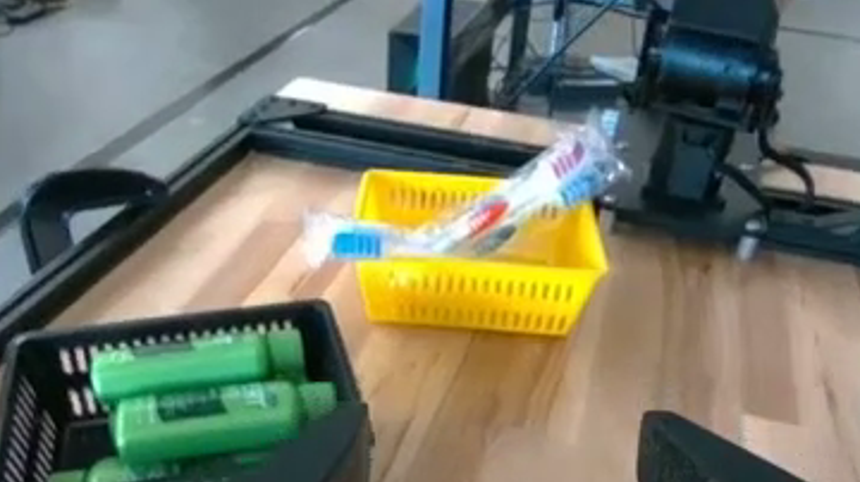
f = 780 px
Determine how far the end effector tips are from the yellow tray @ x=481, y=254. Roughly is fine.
about 38 cm
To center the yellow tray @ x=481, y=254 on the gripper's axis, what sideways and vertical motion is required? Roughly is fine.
2 cm to the right, 7 cm down
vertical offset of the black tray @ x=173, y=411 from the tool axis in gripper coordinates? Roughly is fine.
10 cm down
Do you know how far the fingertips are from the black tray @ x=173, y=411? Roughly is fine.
about 27 cm
